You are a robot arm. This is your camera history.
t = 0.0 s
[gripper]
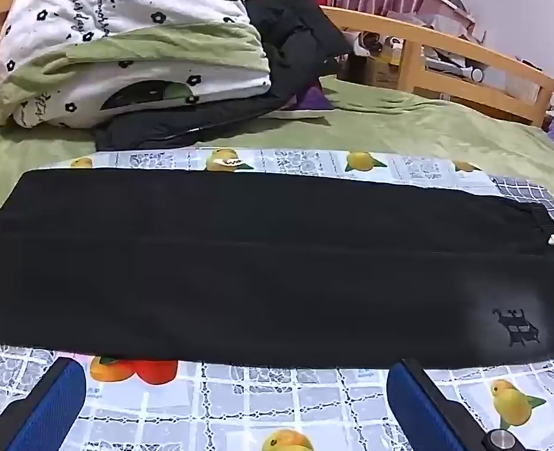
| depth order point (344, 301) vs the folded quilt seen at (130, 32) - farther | The folded quilt seen at (130, 32) |
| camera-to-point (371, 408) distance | 287 millimetres |
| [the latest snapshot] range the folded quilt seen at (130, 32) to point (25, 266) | 459 millimetres |
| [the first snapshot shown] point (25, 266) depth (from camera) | 343 millimetres |
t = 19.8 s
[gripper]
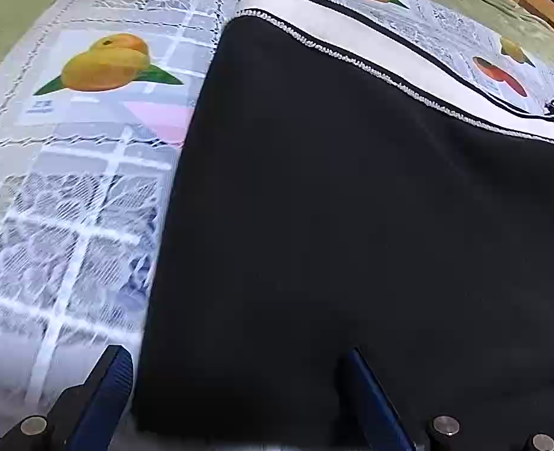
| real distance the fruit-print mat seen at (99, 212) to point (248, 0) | 154 millimetres |
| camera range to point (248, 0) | 194 millimetres |
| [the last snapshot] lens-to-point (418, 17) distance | 374 millimetres |
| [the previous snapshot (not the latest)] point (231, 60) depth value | 643 millimetres |
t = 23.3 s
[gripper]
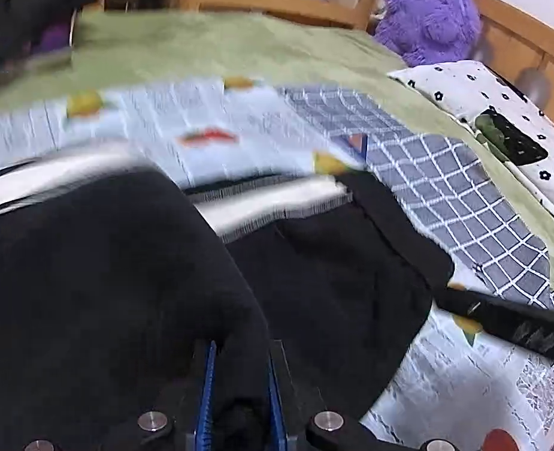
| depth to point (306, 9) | 1093 millimetres |
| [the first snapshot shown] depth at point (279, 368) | 315 millimetres |
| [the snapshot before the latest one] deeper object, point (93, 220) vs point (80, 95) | Point (80, 95) |
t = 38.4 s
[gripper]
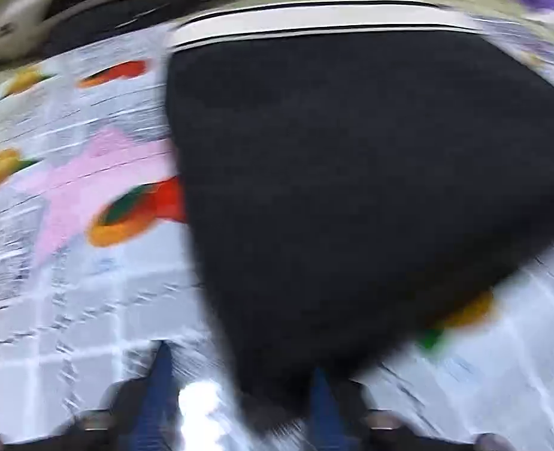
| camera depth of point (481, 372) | 132 millimetres |
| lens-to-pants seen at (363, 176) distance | 166 millimetres |
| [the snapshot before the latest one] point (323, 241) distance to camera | 322 millimetres |
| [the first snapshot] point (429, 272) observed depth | 412 millimetres |
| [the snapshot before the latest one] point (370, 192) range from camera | 371 millimetres |
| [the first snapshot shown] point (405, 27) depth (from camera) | 997 millimetres |
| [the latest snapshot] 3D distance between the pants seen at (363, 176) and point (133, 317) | 122 millimetres |
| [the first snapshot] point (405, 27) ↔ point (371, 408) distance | 1107 millimetres |
